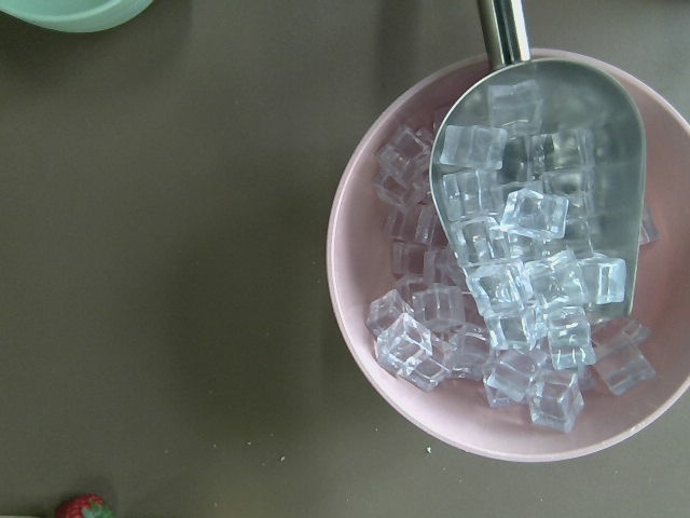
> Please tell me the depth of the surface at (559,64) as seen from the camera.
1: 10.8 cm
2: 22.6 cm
2: 22.6 cm
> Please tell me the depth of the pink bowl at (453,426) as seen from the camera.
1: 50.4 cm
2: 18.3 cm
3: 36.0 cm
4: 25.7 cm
4: 25.7 cm
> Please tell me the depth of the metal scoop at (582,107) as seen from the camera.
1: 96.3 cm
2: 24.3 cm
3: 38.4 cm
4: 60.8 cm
2: 24.3 cm
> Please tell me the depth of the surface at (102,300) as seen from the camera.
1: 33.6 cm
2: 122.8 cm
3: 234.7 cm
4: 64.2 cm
1: 33.6 cm
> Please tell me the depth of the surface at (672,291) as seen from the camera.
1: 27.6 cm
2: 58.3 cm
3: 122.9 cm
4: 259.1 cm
1: 27.6 cm
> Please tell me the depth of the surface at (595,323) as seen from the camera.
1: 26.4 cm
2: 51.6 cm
1: 26.4 cm
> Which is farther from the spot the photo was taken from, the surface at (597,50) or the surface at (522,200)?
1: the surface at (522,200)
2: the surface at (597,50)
2: the surface at (597,50)
